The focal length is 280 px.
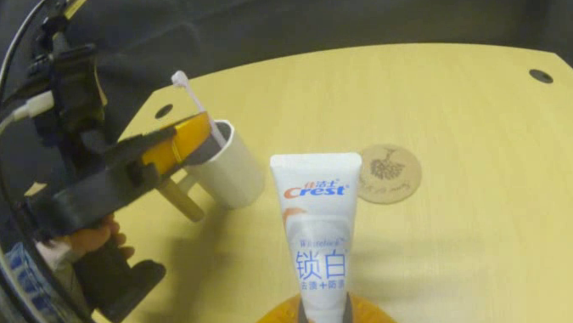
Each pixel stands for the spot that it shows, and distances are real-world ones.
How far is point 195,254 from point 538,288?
0.404m

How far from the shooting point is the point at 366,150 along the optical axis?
1.204ft

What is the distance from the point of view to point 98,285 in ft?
0.489

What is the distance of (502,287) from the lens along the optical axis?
18.2cm

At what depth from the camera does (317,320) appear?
107 millimetres

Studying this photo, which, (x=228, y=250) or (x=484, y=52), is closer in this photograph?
(x=228, y=250)

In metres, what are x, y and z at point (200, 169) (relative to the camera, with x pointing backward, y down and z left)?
(-0.295, 0.007, 0.093)

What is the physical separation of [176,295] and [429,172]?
362 millimetres

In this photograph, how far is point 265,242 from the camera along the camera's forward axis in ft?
1.020

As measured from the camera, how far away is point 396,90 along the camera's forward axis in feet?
1.458

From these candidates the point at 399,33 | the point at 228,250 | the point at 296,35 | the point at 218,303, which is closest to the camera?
the point at 218,303

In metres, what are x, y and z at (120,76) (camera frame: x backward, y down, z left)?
(-0.800, -0.358, 0.568)

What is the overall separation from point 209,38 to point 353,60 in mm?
405

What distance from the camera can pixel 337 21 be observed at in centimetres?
57.0

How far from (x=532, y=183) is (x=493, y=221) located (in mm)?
86

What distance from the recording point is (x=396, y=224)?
0.904 feet

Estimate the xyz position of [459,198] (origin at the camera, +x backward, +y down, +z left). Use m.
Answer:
(-0.268, 0.040, -0.193)

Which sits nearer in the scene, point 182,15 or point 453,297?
point 453,297

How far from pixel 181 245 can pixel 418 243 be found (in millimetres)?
301

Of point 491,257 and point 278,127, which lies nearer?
point 491,257

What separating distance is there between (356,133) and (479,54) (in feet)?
1.235

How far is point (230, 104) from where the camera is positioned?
1.941ft

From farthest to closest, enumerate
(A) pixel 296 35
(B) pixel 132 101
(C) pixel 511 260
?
(B) pixel 132 101
(A) pixel 296 35
(C) pixel 511 260
